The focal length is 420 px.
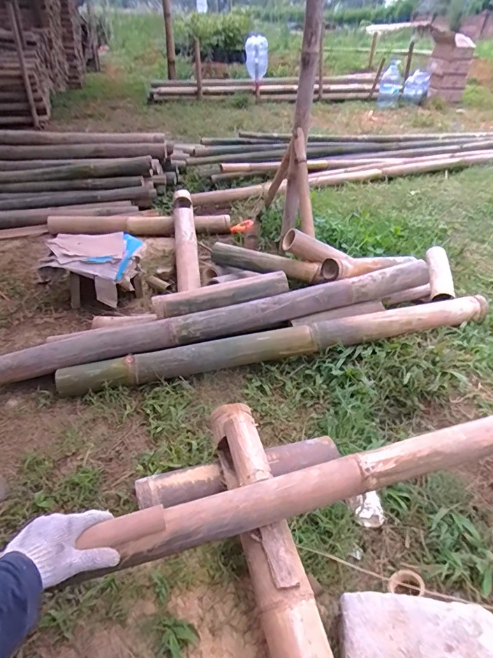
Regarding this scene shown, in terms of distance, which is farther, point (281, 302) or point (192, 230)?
point (192, 230)

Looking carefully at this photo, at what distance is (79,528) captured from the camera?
62.9 cm

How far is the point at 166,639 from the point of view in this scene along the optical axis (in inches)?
27.35

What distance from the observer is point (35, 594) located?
0.556m

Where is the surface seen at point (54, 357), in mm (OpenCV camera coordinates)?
(-535, 79, 1159)

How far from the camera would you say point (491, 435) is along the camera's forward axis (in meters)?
0.778

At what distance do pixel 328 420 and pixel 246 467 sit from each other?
1.153 ft

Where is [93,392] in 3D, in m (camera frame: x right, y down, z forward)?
(-0.415, 0.174, 1.133)

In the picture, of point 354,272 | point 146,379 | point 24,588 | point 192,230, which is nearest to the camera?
point 24,588

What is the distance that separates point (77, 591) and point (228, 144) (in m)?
2.485

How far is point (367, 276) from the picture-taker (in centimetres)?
131.2

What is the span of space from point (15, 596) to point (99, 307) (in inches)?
43.88

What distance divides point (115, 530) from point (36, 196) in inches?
78.88

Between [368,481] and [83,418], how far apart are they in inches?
29.19

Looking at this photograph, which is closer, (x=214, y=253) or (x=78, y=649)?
(x=78, y=649)

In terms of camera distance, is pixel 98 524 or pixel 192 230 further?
pixel 192 230

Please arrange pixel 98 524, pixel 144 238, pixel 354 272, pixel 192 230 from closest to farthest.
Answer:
pixel 98 524 < pixel 354 272 < pixel 192 230 < pixel 144 238

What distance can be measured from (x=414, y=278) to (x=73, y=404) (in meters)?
1.077

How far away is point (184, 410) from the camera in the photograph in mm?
1116

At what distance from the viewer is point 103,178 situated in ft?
7.167

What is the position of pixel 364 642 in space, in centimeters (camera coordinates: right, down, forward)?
(18.2, 48.4, 64.2)

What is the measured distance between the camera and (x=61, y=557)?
58.8 centimetres

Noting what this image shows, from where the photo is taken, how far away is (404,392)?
1108 millimetres
